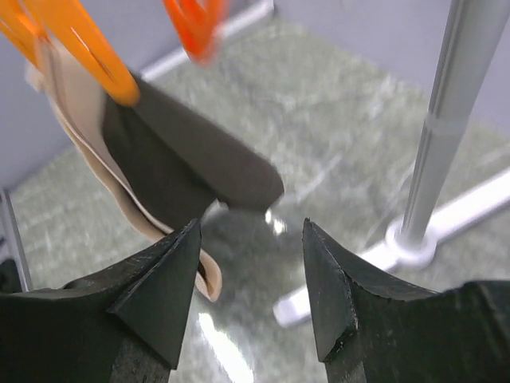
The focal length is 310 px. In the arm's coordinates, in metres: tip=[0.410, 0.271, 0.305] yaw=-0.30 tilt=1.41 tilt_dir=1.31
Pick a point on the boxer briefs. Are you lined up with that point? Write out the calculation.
Boxer briefs: pixel (175, 160)
Spot straight below the gripper: (323, 317)
Gap right in the picture ~ -0.087 m
Gap up in the picture ~ 0.096 m
Picture right, in the arm's axes = (cos(yaw), sin(yaw)) = (cos(-0.30), sin(-0.30)) = (0.955, -0.296)
Picture up, in the arm's axes = (-sin(yaw), cos(yaw)) = (0.296, 0.955)
Move = gap right * picture right + gap up * picture up = -0.087 * (0.955, -0.296) + 0.096 * (0.296, 0.955) = (-0.055, 0.117) m
Target = tip + move = (0.410, 0.271) + (-0.055, 0.117) = (0.355, 0.388) m
Distance to move = sqrt((-0.055)**2 + 0.117**2) = 0.129 m
Lined up (within 0.02 m)? 0.129 >= 0.02, so no
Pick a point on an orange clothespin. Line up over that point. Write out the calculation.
Orange clothespin: pixel (87, 49)
Spot straight below the gripper: (323, 317)
Gap right in the picture ~ -0.072 m
Gap up in the picture ~ 0.086 m
Picture right, in the arm's axes = (cos(yaw), sin(yaw)) = (cos(-0.30), sin(-0.30)) = (0.955, -0.296)
Picture up, in the arm's axes = (-sin(yaw), cos(yaw)) = (0.296, 0.955)
Move = gap right * picture right + gap up * picture up = -0.072 * (0.955, -0.296) + 0.086 * (0.296, 0.955) = (-0.043, 0.103) m
Target = tip + move = (0.410, 0.271) + (-0.043, 0.103) = (0.367, 0.374) m
Distance to move = sqrt((-0.043)**2 + 0.103**2) = 0.112 m
Lined up to begin with (within 0.02 m)? 0.112 >= 0.02, so no
